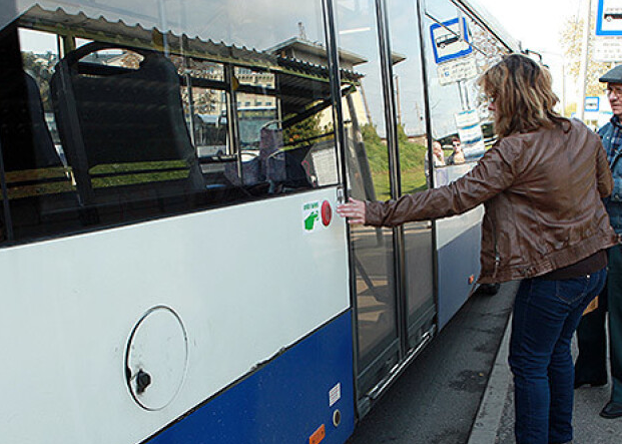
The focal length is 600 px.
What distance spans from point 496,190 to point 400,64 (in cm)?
140

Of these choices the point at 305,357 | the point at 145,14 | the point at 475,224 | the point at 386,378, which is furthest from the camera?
the point at 475,224

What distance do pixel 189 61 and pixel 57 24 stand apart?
1.72 feet

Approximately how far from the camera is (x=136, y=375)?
1.61m

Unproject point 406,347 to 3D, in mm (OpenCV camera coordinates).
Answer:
(570, 749, 3578)

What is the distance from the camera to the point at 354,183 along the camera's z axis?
2.97 metres

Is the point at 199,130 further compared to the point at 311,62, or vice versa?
the point at 311,62

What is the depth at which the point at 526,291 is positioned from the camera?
2.80 meters

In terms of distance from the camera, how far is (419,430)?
376 centimetres

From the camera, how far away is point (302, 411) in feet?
7.93

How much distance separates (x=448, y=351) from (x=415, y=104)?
2.26 meters

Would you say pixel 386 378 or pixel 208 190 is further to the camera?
pixel 386 378

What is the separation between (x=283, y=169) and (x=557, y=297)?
54.3 inches

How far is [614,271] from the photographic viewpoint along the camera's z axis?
142 inches

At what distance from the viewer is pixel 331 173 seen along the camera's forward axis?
2.73 m

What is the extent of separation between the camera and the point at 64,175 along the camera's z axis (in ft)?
5.27

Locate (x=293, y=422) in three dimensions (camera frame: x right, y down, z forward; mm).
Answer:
(-67, 789, 2358)

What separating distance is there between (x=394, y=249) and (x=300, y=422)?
130cm

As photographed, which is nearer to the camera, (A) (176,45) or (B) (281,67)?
(A) (176,45)

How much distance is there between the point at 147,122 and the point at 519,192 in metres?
1.65

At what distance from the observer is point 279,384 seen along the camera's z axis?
88.9 inches

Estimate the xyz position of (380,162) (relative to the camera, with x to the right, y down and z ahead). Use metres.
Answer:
(0.39, -0.33, 3.34)

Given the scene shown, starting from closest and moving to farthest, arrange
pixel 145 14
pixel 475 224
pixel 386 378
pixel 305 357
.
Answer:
pixel 145 14, pixel 305 357, pixel 386 378, pixel 475 224
